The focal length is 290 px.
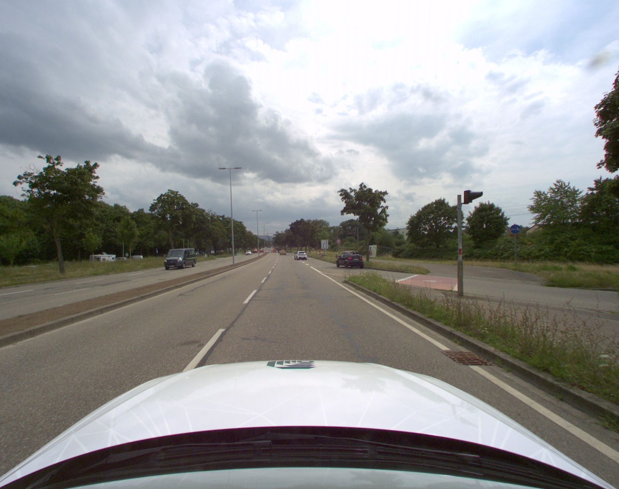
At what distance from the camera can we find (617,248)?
38861mm

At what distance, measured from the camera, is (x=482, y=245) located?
53767 millimetres

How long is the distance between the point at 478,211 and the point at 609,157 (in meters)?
45.2

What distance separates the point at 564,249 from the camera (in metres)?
41.5

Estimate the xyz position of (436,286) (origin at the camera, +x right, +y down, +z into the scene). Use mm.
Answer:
(5327, 1781, 12750)

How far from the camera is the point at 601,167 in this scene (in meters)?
14.8

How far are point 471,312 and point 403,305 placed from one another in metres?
1.88

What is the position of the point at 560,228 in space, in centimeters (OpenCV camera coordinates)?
(3472, -220, 4347)

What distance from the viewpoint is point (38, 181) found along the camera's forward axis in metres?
19.6

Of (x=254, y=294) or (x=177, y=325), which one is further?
(x=254, y=294)

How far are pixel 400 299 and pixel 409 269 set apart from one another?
1488 centimetres

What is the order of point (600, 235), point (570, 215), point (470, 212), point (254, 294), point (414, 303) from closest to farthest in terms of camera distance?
point (414, 303), point (254, 294), point (600, 235), point (570, 215), point (470, 212)

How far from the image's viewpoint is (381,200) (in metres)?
29.6

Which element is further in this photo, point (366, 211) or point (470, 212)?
point (470, 212)

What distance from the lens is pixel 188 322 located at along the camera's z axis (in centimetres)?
604

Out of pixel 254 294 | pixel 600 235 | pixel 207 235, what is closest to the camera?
pixel 254 294

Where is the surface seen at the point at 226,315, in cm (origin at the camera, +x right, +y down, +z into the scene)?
(-202, 168, 678)

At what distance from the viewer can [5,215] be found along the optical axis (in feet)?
113

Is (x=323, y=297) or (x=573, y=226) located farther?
(x=573, y=226)

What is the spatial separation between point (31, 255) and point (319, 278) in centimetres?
5412

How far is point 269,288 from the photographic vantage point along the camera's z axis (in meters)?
12.0

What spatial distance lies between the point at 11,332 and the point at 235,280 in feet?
35.8

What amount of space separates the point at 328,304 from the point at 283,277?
28.2ft
